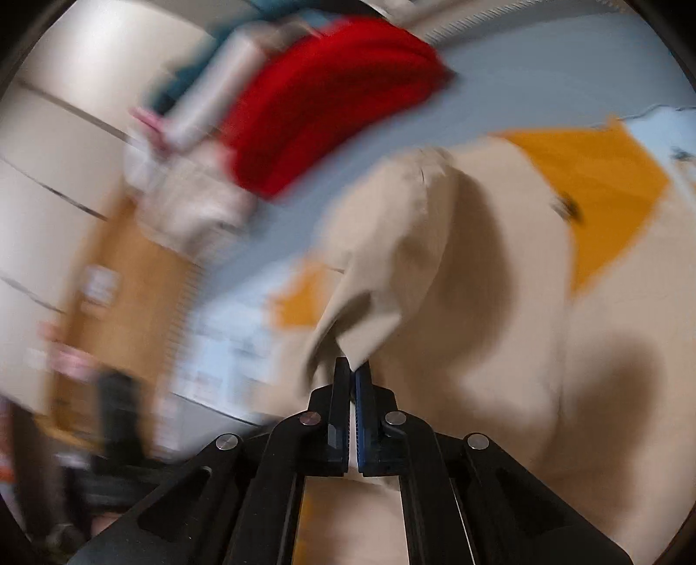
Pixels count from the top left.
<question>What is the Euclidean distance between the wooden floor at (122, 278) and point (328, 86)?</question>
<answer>42.2 in</answer>
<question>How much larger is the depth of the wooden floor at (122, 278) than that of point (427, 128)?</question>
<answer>17.5 in</answer>
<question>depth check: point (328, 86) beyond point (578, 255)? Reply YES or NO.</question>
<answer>YES</answer>
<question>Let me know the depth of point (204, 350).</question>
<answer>27.9 in</answer>
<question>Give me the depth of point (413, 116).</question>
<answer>17.4 in</answer>
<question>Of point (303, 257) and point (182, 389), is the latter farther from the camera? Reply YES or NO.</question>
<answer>YES</answer>
